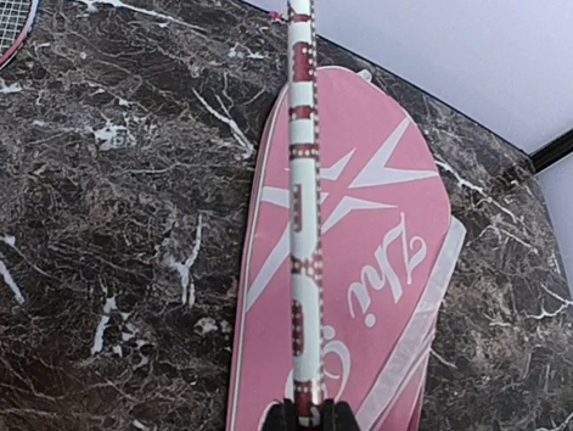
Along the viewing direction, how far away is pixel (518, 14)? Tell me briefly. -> Its depth is about 481 mm.
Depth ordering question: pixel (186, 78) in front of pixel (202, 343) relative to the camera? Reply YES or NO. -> NO
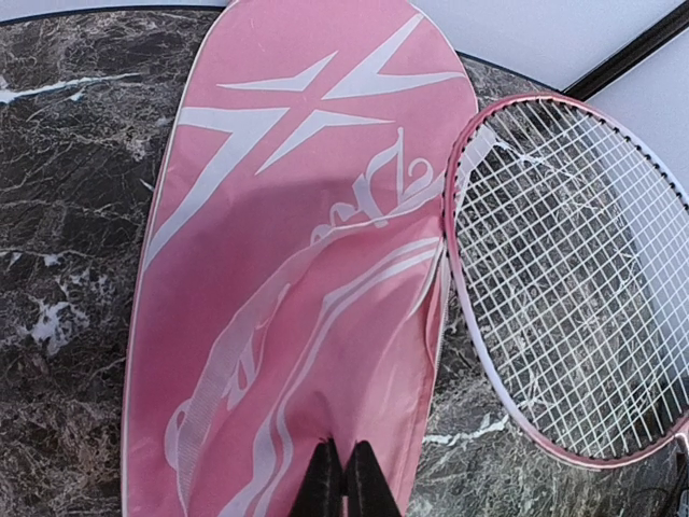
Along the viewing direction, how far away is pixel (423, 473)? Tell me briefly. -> Its depth is about 202 mm.
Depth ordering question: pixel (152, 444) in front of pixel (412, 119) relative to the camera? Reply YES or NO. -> YES
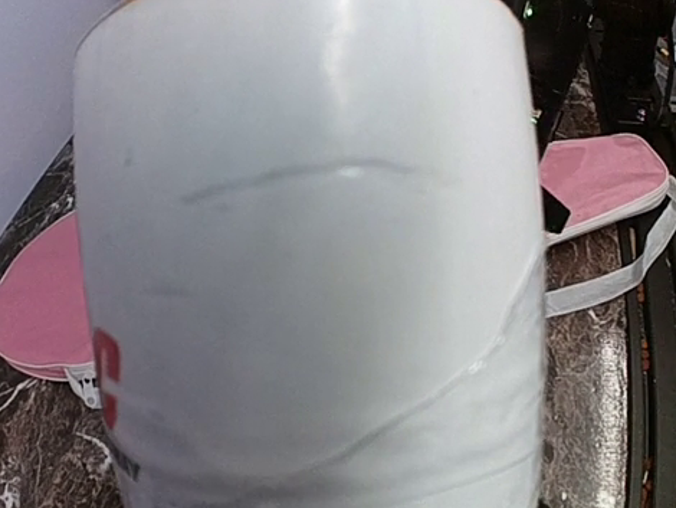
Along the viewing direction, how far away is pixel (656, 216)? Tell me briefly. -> Its depth is about 359 mm.
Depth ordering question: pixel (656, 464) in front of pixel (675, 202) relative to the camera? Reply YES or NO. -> YES
